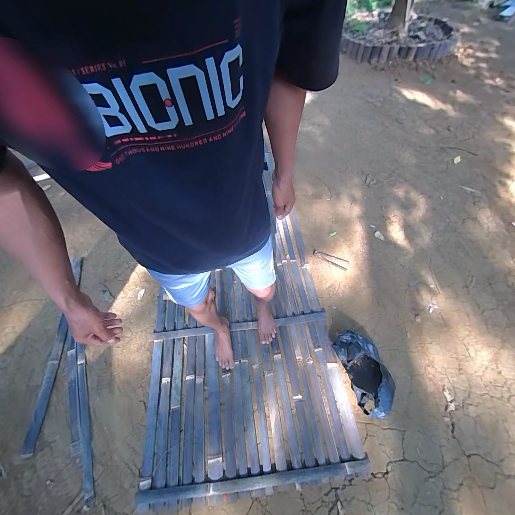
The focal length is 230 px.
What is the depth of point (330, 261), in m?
1.438
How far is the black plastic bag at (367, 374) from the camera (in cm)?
104.2
